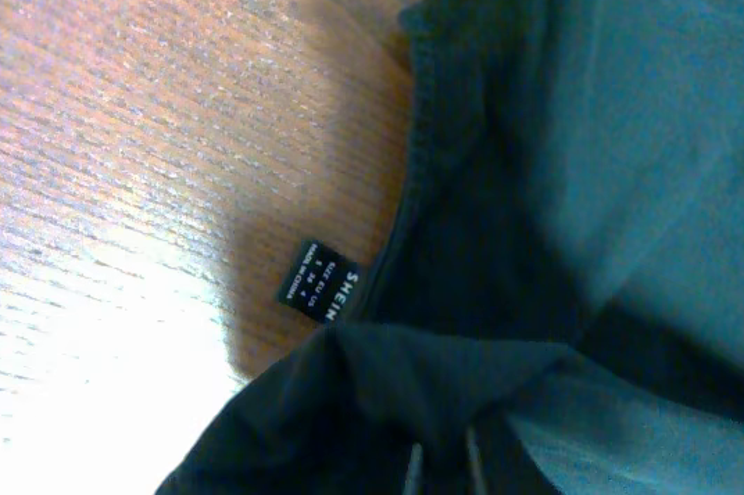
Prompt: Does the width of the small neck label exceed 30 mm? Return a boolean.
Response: False

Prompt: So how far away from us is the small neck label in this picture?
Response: 134 mm.

